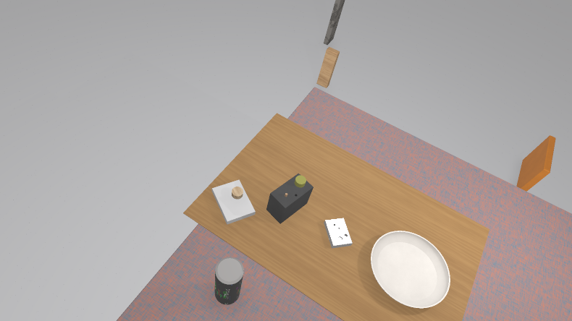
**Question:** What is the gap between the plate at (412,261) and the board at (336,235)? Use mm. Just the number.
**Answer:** 46

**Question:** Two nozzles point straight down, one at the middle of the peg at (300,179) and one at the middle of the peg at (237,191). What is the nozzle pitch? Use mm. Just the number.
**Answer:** 146

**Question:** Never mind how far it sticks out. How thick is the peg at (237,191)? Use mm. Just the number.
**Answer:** 28

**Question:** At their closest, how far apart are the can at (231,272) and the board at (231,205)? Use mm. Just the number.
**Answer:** 136

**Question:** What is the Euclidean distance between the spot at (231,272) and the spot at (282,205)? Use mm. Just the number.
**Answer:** 221

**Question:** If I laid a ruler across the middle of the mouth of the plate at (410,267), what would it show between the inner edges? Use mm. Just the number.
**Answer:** 179

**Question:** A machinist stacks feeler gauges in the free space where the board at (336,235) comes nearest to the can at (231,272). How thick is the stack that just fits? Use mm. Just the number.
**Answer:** 240

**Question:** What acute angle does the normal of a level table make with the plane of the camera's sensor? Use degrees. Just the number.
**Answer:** 51

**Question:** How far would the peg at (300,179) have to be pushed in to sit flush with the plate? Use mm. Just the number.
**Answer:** 14

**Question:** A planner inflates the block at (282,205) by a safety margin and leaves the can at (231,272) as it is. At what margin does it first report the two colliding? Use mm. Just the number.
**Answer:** 182

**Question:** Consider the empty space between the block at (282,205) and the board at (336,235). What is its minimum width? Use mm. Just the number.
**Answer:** 65

